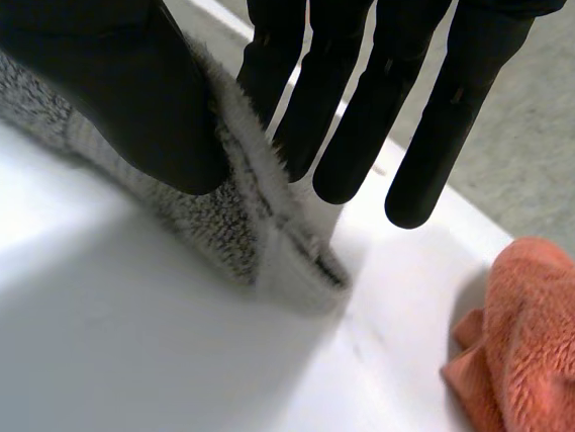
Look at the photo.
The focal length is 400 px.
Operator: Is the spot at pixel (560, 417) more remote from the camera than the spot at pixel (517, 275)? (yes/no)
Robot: No
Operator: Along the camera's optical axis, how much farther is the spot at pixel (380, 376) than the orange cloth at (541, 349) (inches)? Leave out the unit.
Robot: 0.9
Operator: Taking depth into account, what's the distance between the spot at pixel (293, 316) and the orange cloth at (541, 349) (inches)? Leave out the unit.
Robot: 3.6
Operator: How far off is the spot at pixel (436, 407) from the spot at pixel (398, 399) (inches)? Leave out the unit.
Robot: 0.8
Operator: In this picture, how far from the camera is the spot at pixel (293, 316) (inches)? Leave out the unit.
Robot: 6.4
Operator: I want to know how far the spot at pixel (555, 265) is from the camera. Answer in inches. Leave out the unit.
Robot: 7.3
